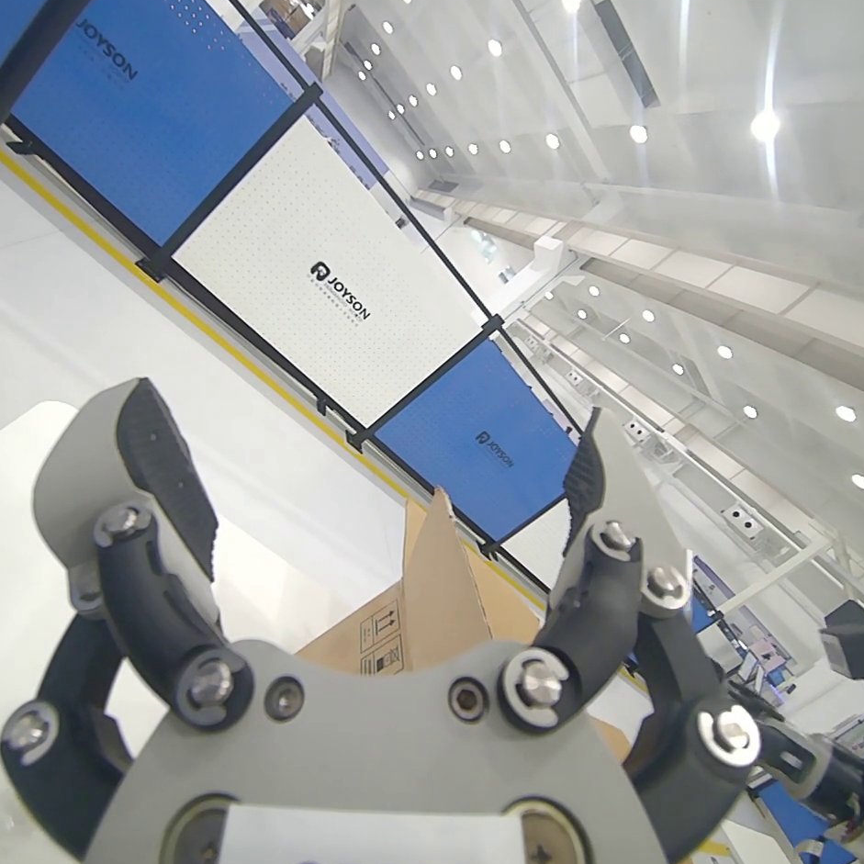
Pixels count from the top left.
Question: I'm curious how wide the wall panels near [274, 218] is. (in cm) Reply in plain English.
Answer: 91 centimeters

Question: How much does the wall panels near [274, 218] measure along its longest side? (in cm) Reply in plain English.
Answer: Best guess, 142 centimeters.

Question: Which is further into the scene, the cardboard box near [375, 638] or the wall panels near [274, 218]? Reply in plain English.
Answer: The more distant is the wall panels.

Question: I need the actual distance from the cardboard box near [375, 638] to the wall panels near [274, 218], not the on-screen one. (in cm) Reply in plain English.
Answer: Somewhere around 206 centimeters.

